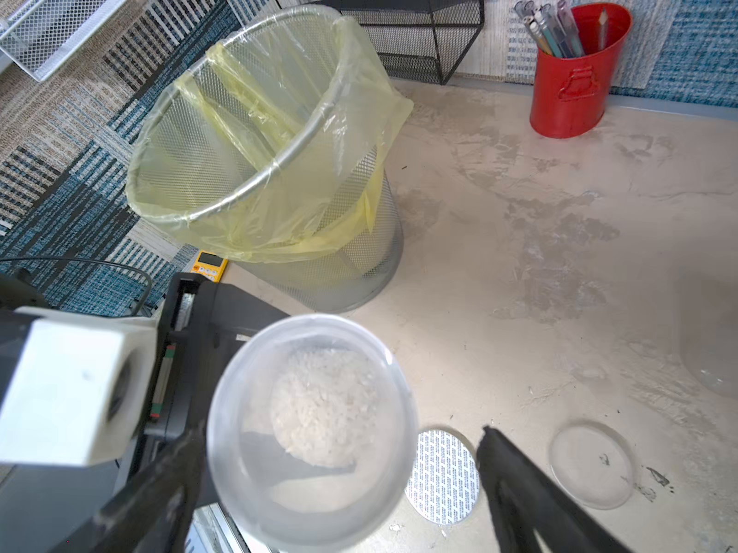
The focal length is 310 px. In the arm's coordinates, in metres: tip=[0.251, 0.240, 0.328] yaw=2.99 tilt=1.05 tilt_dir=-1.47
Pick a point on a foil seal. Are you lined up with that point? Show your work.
Foil seal: at (443, 479)
Going straight down, the gripper lands at: (455, 466)
Gap right in the picture ≈ -0.014 m
Gap up in the picture ≈ -0.012 m
Picture right, in the arm's axes = (cos(yaw), sin(yaw)) = (cos(2.99), sin(2.99)) = (-0.989, 0.151)
Picture up, in the arm's axes = (-sin(yaw), cos(yaw)) = (-0.151, -0.989)
Move = gap right * picture right + gap up * picture up = -0.014 * (-0.989, 0.151) + (-0.012) * (-0.151, -0.989) = (0.016, 0.010) m
Target = tip + move = (0.251, 0.240) + (0.016, 0.010) = (0.267, 0.250) m
Distance to move = sqrt(0.016^2 + 0.010^2) = 0.019 m
Lined up (within 0.02 m)? 0.019 < 0.02, so yes
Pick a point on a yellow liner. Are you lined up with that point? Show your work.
Yellow liner: at (335, 96)
Going straight down, the gripper lands at: (455, 466)
Gap right in the picture ≈ -0.019 m
Gap up in the picture ≈ 0.223 m
Picture right, in the arm's axes = (cos(yaw), sin(yaw)) = (cos(2.99), sin(2.99)) = (-0.989, 0.151)
Picture up, in the arm's axes = (-sin(yaw), cos(yaw)) = (-0.151, -0.989)
Move = gap right * picture right + gap up * picture up = -0.019 * (-0.989, 0.151) + 0.223 * (-0.151, -0.989) = (-0.015, -0.223) m
Target = tip + move = (0.251, 0.240) + (-0.015, -0.223) = (0.236, 0.017) m
Distance to move = sqrt((-0.015)^2 + (-0.223)^2) = 0.224 m
Lined up (within 0.02 m)? 0.224 >= 0.02, so no
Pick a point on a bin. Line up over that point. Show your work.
Bin: at (277, 168)
Going straight down, the gripper lands at: (455, 466)
Gap right in the picture ≈ -0.066 m
Gap up in the picture ≈ 0.174 m
Picture right, in the arm's axes = (cos(yaw), sin(yaw)) = (cos(2.99), sin(2.99)) = (-0.989, 0.151)
Picture up, in the arm's axes = (-sin(yaw), cos(yaw)) = (-0.151, -0.989)
Move = gap right * picture right + gap up * picture up = -0.066 * (-0.989, 0.151) + 0.174 * (-0.151, -0.989) = (0.039, -0.182) m
Target = tip + move = (0.251, 0.240) + (0.039, -0.182) = (0.290, 0.058) m
Distance to move = sqrt(0.039^2 + (-0.182)^2) = 0.186 m
Lined up to begin with (within 0.02 m)? 0.186 >= 0.02, so no
